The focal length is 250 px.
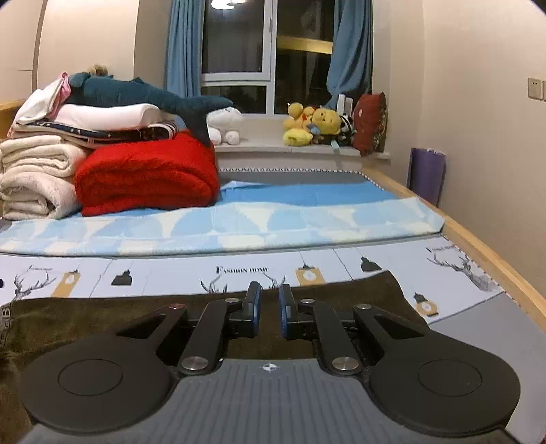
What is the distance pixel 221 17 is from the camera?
1.576 meters

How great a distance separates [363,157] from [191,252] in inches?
45.02

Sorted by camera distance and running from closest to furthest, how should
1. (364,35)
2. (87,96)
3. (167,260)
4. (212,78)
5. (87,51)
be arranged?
(167,260) → (87,96) → (87,51) → (364,35) → (212,78)

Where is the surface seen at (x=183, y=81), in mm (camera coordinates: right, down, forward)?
(-633, -1079, 1550)

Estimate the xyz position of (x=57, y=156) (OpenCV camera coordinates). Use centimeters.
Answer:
(-88.5, -30.4, 74.8)

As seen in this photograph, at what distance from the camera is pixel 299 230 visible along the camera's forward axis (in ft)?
2.523

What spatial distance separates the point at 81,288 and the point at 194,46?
185.2cm

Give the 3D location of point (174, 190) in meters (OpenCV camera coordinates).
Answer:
(-0.334, -0.137, 0.841)

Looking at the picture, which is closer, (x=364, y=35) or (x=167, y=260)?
(x=167, y=260)

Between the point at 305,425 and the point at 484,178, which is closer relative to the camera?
the point at 305,425

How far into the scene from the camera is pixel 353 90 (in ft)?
5.256

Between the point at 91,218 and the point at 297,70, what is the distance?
191.1 centimetres

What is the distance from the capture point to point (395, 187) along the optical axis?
1.079m

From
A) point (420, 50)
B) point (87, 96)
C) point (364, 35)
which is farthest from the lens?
point (364, 35)

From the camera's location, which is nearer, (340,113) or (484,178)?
(484,178)

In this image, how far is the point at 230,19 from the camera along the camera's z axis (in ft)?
5.223

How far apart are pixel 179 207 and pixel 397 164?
4.050 feet

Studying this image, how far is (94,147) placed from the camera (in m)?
0.821

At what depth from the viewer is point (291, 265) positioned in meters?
0.613

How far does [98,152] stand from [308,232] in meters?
0.846

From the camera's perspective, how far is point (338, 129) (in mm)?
1378

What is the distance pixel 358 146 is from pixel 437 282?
3.454ft

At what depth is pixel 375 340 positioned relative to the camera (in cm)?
6.7
